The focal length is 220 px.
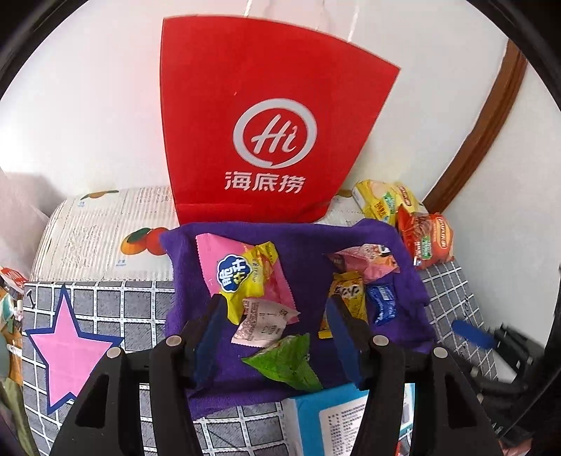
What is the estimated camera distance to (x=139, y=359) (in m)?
0.064

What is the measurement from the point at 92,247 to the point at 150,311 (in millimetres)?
147

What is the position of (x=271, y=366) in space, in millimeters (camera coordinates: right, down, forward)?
(-4, 108, 168)

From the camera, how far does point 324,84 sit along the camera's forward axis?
153 millimetres

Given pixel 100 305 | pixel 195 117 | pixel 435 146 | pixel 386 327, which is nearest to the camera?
pixel 195 117

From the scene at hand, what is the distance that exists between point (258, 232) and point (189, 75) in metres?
0.200

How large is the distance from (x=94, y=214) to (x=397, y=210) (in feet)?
1.786

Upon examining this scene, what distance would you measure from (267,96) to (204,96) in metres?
0.054

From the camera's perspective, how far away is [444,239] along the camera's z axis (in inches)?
13.63

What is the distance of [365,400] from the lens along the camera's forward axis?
0.154 metres

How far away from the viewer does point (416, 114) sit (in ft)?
1.031

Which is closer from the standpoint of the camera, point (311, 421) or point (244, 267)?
point (311, 421)

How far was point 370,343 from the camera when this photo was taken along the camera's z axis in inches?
2.88

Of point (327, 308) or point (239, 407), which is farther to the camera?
point (239, 407)

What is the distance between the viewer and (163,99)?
13.7cm

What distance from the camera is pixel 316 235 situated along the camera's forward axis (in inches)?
11.86

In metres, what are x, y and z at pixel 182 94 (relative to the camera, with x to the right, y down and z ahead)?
(-0.080, -0.127, 0.138)

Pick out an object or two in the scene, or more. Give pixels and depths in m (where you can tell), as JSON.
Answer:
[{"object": "pink star", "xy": [67, 340]}, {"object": "green packet", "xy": [284, 361], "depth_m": 0.162}, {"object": "white packet", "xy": [261, 324], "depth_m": 0.192}, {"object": "purple cloth", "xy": [302, 260], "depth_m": 0.295}, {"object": "pink pouch", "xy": [242, 267], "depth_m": 0.208}, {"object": "red bag", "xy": [267, 123], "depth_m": 0.182}]
